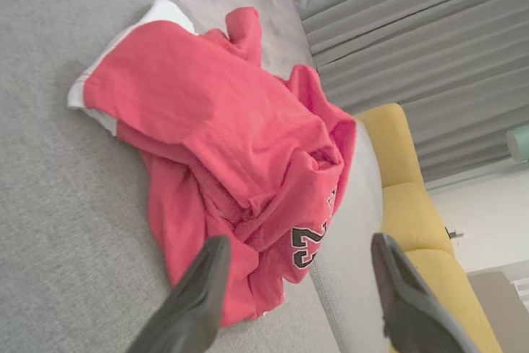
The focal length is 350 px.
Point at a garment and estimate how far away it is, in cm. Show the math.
Location: (240, 134)
Opposite edges: (121, 34), (313, 258)
Span in the image = √((313 − 121)² + (258 − 34)²) = 295 px
Actual span ≈ 16.9 cm
Depth = focal length × actual span / span in the image = 350 × 16.9 / 295 = 20.1 cm
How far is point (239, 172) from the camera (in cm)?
20.8
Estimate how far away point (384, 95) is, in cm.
347.6
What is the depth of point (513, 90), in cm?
326.8
